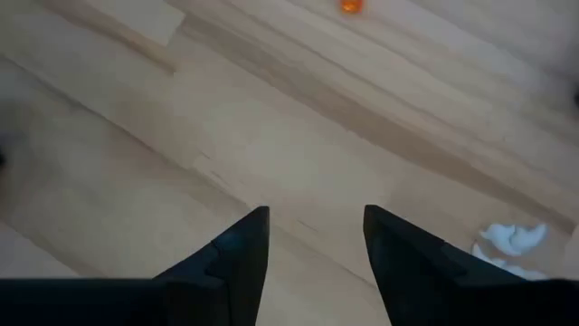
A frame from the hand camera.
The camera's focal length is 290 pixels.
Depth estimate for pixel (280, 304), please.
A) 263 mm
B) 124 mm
A

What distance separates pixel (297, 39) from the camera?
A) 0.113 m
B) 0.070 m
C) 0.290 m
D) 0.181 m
C

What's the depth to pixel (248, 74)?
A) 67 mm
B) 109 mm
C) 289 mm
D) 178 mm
C

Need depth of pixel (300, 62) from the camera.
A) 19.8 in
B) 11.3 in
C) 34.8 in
B

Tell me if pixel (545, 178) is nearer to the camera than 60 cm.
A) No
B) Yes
B

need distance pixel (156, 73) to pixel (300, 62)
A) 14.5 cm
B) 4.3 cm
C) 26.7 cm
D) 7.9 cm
A

